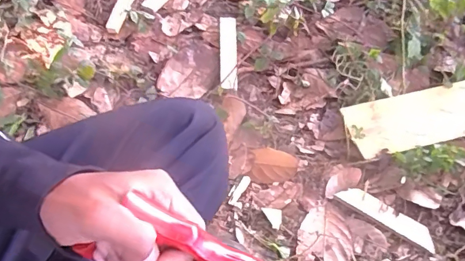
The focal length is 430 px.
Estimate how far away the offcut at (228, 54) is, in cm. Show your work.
Edge pixels: (228, 17), (228, 89)
Physical span ≈ 14.4 cm
Span in pixels = 89 - 17 = 72 px
Depth = focal length · physical span / span in pixels = 430 · 14.4 / 72 = 86.0 cm
